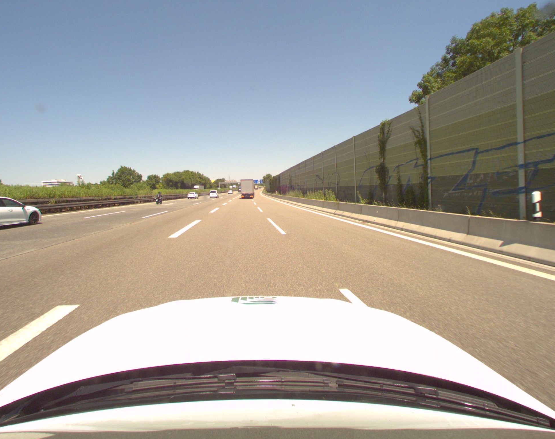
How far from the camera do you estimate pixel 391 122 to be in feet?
50.8

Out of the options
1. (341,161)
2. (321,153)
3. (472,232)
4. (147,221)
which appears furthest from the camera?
(321,153)

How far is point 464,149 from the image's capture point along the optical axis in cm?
1089

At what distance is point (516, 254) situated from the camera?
7.05 metres

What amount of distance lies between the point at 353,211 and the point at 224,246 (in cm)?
1029

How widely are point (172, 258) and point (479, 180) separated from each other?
10.6m

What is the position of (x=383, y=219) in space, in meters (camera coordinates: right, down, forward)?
(4.67, -0.07, 13.13)

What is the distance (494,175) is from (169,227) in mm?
12302

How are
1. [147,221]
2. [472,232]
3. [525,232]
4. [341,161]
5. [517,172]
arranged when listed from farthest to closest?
[341,161], [147,221], [517,172], [472,232], [525,232]

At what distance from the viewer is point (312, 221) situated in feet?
48.4

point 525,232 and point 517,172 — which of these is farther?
point 517,172

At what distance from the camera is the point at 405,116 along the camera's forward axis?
14.2 m

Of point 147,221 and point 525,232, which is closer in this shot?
point 525,232

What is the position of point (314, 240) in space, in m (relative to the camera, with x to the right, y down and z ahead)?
(1.07, 0.62, 8.76)

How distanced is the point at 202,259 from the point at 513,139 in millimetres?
9862

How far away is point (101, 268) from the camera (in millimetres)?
5499

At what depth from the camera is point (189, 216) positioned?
17.5 m

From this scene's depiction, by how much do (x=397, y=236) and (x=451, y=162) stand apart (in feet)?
14.7

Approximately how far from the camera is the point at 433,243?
8637mm

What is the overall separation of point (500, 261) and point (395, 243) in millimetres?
2392

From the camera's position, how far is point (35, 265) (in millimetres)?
5622

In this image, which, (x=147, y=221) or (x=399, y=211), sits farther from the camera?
(x=147, y=221)

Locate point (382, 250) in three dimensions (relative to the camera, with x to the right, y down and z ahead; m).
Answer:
(2.58, 0.75, 7.42)
